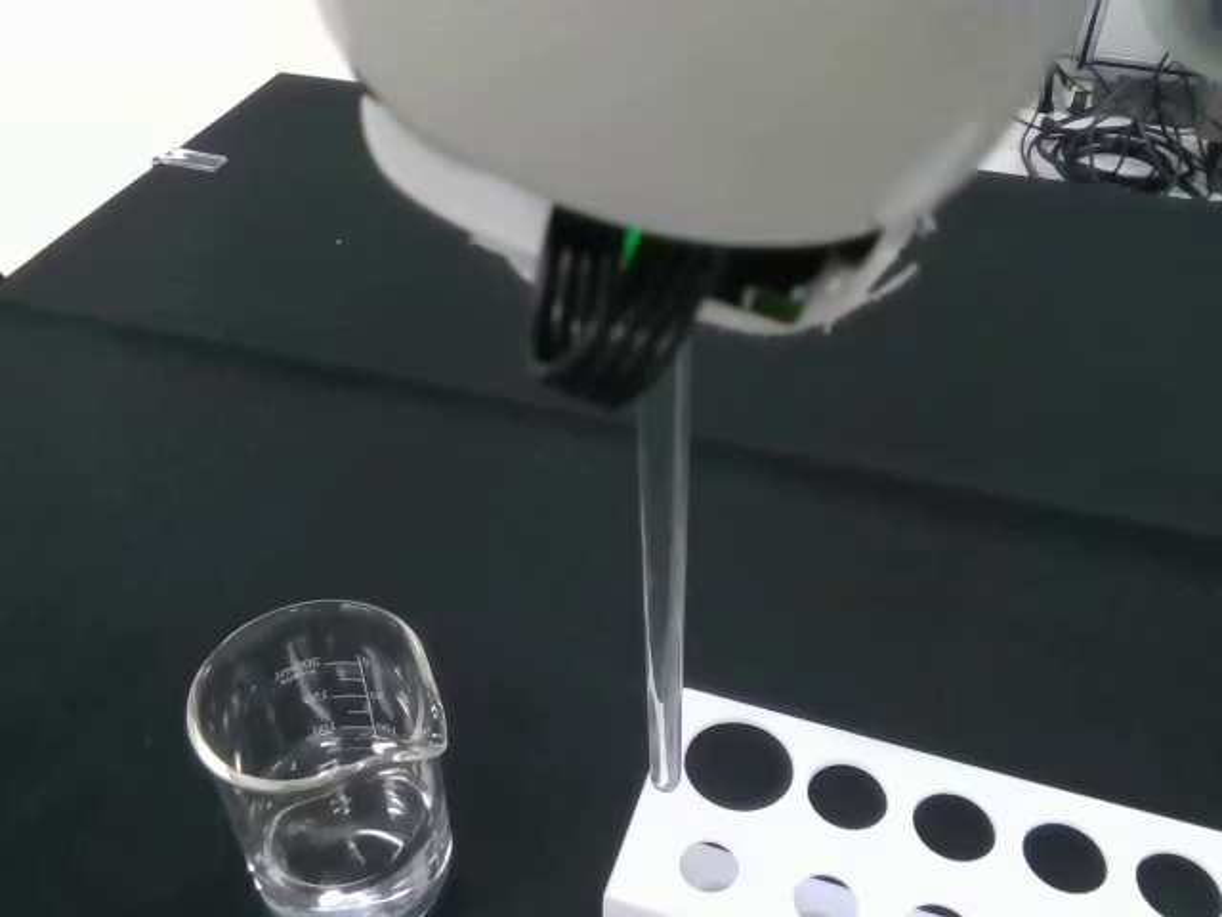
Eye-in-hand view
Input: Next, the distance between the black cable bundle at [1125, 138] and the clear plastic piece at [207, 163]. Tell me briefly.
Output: They're about 2387mm apart.
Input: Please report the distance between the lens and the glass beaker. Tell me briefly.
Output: It's 394mm away.
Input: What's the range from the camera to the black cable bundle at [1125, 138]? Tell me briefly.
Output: About 2649mm from the camera.
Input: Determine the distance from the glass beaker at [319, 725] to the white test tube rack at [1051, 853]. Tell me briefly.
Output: I get 231mm.
